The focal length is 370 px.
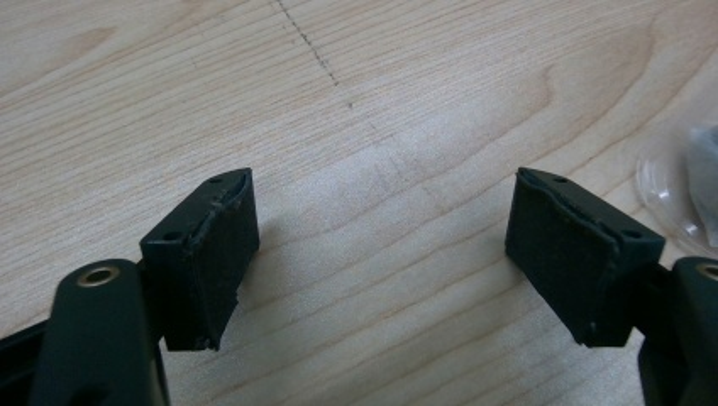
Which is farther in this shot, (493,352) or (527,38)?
(527,38)

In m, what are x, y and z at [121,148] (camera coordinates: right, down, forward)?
(-0.076, -0.018, 0.116)

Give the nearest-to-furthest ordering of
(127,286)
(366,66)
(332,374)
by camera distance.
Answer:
1. (127,286)
2. (332,374)
3. (366,66)

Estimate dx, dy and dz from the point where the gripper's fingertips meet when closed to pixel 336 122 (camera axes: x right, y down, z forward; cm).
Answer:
(-1.7, -2.9, 1.0)

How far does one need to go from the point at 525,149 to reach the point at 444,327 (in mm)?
63

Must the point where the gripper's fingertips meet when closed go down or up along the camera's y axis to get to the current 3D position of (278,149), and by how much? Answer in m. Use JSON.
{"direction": "up", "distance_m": 0.019}

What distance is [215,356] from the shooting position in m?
0.09

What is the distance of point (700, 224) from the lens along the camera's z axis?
108 millimetres

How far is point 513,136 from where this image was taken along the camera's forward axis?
12.0cm

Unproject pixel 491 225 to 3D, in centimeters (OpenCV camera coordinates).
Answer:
(3.9, 0.7, 10.7)

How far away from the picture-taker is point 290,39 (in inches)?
5.41

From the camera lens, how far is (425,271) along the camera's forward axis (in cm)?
10.1

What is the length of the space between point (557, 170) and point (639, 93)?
0.158 ft

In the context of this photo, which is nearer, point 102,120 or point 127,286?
point 127,286

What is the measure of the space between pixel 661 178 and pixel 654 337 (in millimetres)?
77

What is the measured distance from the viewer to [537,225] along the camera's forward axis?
0.261 ft

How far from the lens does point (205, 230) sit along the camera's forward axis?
0.07 m

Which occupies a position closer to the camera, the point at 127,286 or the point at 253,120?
the point at 127,286

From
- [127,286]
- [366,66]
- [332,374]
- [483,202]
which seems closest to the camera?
[127,286]

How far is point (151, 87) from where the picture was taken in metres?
0.13

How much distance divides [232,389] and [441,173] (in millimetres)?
82

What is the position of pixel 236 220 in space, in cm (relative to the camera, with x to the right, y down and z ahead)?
(-2.7, 0.4, 8.0)

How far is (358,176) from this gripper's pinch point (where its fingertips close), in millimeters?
14

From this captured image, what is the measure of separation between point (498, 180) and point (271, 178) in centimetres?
7.0

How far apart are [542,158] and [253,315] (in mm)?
99

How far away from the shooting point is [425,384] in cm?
8.9

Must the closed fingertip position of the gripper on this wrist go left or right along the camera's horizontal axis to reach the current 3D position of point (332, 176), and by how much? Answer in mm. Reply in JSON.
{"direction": "left", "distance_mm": 18}
